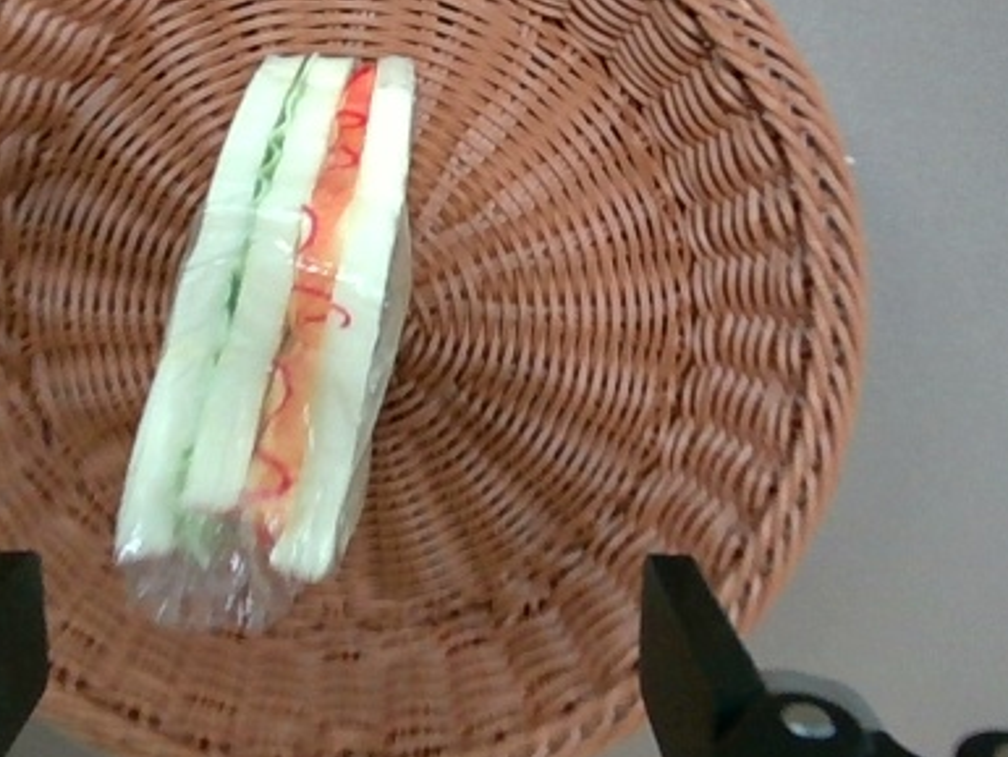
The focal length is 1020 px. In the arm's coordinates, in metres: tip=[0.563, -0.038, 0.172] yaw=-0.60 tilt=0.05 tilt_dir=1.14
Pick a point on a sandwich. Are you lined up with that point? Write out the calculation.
Sandwich: at (276, 349)
Spot straight below the gripper: (375, 429)
Offset right in the image ≈ -0.022 m
Offset up in the image ≈ 0.019 m
Image right, in the arm's axes = (cos(yaw), sin(yaw)) = (cos(-0.60), sin(-0.60)) = (0.825, -0.565)
Image up, in the arm's axes = (-sin(yaw), cos(yaw)) = (0.565, 0.825)
Move = offset right × image right + offset up × image up = -0.022 × (0.825, -0.565) + 0.019 × (0.565, 0.825) = (-0.007, 0.028) m
New position = tip + move = (0.563, -0.038) + (-0.007, 0.028) = (0.556, -0.010) m
Distance to move = √((-0.007)² + 0.028²) = 0.029 m
Lined up (within 0.02 m)? 0.029 ≥ 0.02, so no
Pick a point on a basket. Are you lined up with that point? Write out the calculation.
Basket: at (629, 258)
Spot straight below the gripper: (375, 429)
Offset right in the image ≈ 0.076 m
Offset up in the image ≈ 0.028 m
Image right, in the arm's axes = (cos(yaw), sin(yaw)) = (cos(-0.60), sin(-0.60)) = (0.825, -0.565)
Image up, in the arm's axes = (-sin(yaw), cos(yaw)) = (0.565, 0.825)
Move = offset right × image right + offset up × image up = 0.076 × (0.825, -0.565) + 0.028 × (0.565, 0.825) = (0.079, -0.020) m
New position = tip + move = (0.563, -0.038) + (0.079, -0.020) = (0.642, -0.058) m
Distance to move = √(0.079² + (-0.020)²) = 0.081 m
Lined up (within 0.02 m)? 0.081 ≥ 0.02, so no
